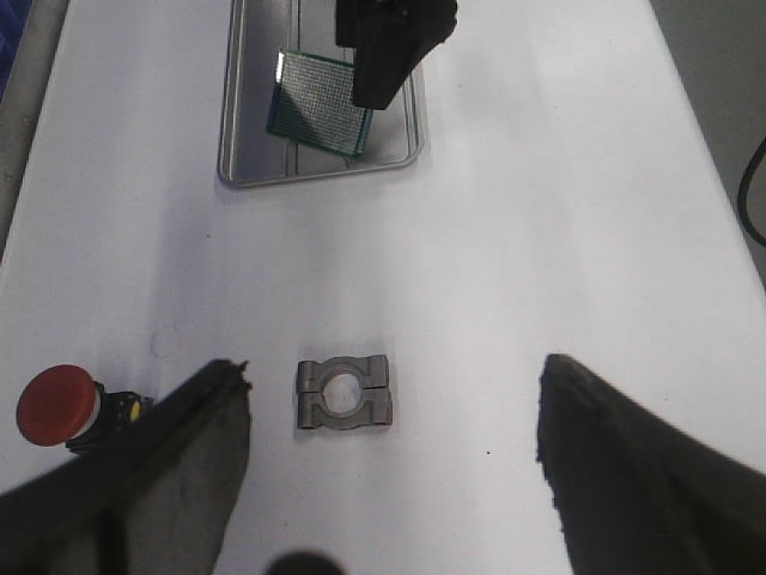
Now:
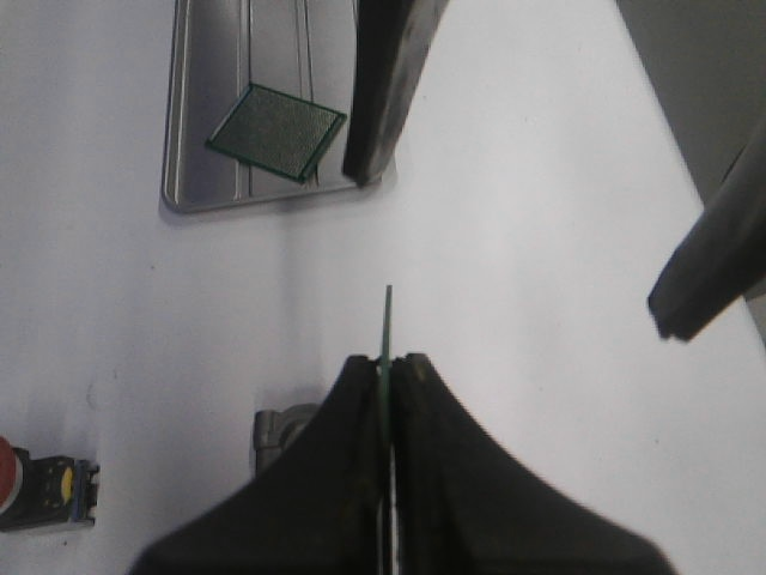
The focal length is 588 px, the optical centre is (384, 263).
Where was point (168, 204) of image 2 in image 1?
[222, 179]
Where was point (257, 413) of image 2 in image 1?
[300, 363]
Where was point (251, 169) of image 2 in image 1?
[298, 148]
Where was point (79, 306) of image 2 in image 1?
[144, 267]
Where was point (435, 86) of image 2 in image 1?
[469, 75]
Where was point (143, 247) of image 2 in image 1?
[200, 217]
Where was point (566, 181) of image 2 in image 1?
[590, 165]
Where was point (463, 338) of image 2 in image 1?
[487, 305]
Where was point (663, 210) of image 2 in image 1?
[681, 193]
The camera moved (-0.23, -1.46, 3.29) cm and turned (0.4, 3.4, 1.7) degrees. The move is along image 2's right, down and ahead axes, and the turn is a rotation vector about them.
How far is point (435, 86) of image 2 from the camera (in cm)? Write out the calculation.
Same point in image 1: (469, 75)
Lens distortion: small
Corrected for the turn = (469, 75) rotated by (-0.4, -3.4, -1.7) degrees = (428, 79)
Disparity in x = 428 − 435 = -7 px, too small to triangulate
Depth ≈ 40.7 cm
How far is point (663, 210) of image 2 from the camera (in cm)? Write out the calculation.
Same point in image 1: (681, 193)
Lens distortion: small
Corrected for the turn = (681, 193) rotated by (-0.4, -3.4, -1.7) degrees = (636, 191)
Disparity in x = 636 − 663 = -27 px
Pixels from centre = 636 − 384 = 252 px
Depth = (focal length × move right − pixels from centre × move ahead) / disparity = (588 × (-0.23) − 252 × 3.29) / (-27) = (-135.24 − 829.08) / (-27) = -964.32 / (-27) = 35.7 cm
